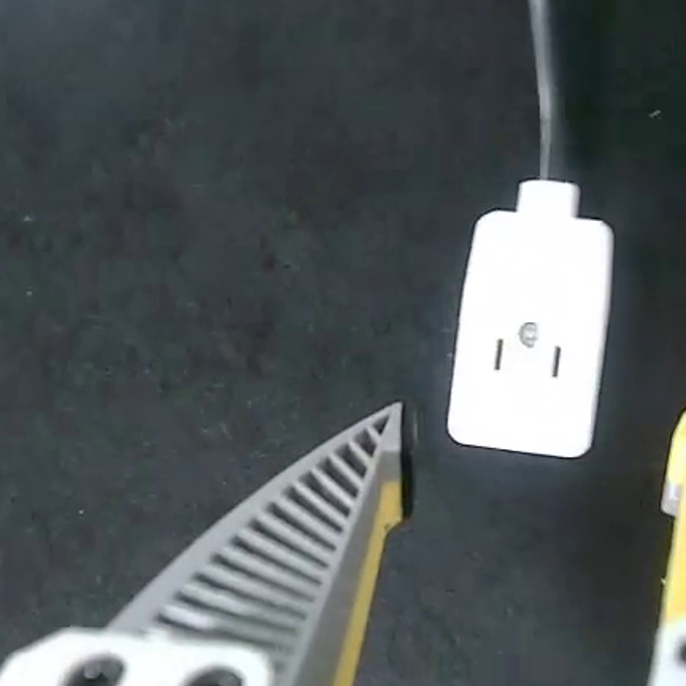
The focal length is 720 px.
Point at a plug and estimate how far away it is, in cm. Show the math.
Position in the image: (535, 299)
Opposite edges: (518, 452), (549, 182)
Span in pixels = √((549 - 518)² + (452 - 182)²) = 272 px
Real span ≈ 5.7 cm
Distance = focal length · real span / span in pixels = 720 · 5.7 / 272 = 15.1 cm
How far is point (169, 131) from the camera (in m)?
0.18
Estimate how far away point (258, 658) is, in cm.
7.1
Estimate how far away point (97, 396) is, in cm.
18.2
